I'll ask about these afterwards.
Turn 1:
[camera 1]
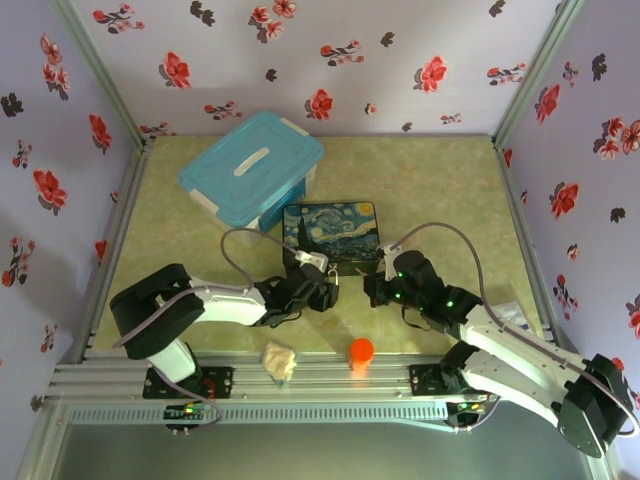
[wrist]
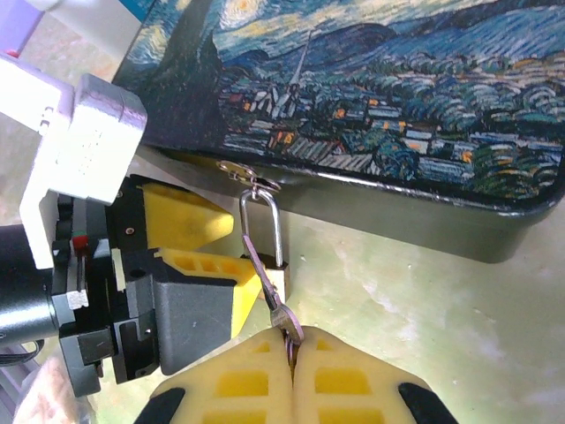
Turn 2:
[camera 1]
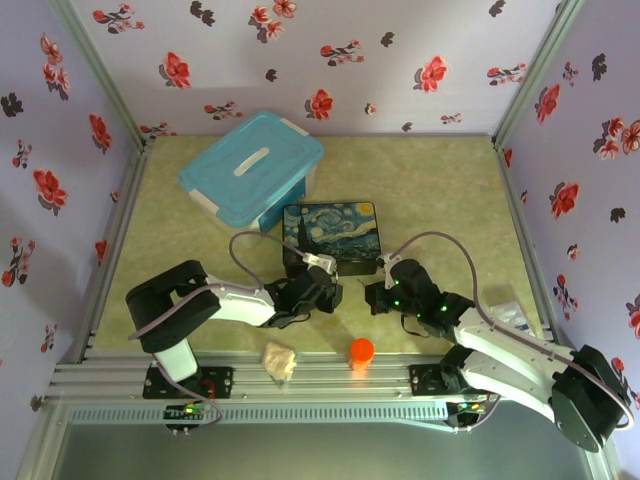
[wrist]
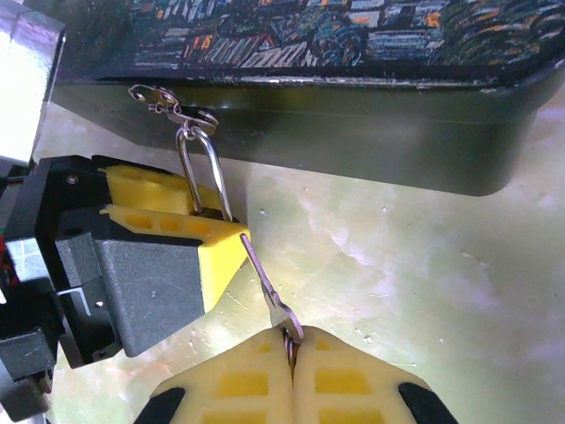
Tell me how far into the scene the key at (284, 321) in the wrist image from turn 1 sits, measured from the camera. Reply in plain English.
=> In camera coordinates, the key at (284, 321) in the wrist image from turn 1 has a depth of 9.1 cm.
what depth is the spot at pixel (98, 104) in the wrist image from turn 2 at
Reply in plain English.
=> The spot at pixel (98, 104) in the wrist image from turn 2 sits 16.7 cm from the camera.
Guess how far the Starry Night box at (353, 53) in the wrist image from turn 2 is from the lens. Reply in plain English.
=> From the lens, the Starry Night box at (353, 53) in the wrist image from turn 2 is about 8.3 cm away.
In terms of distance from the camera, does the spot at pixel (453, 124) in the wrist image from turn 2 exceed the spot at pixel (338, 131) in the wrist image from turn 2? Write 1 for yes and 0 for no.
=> 0
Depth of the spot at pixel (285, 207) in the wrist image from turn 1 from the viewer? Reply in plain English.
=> The spot at pixel (285, 207) in the wrist image from turn 1 has a depth from the camera of 22.0 cm.
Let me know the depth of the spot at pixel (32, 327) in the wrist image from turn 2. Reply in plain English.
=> The z-distance from the camera to the spot at pixel (32, 327) in the wrist image from turn 2 is 10.4 cm.
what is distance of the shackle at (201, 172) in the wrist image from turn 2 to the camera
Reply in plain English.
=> From the look of it, the shackle at (201, 172) in the wrist image from turn 2 is 21.3 cm from the camera.
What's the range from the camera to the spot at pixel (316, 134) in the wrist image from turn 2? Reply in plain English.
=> The spot at pixel (316, 134) in the wrist image from turn 2 is at a depth of 12.7 cm.
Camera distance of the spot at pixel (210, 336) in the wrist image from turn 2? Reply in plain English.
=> The estimated depth of the spot at pixel (210, 336) in the wrist image from turn 2 from the camera is 18.2 cm.
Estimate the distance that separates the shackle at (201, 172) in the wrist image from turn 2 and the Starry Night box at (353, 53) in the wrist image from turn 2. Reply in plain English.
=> Measured point to point, the shackle at (201, 172) in the wrist image from turn 2 and the Starry Night box at (353, 53) in the wrist image from turn 2 are 14.7 cm apart.
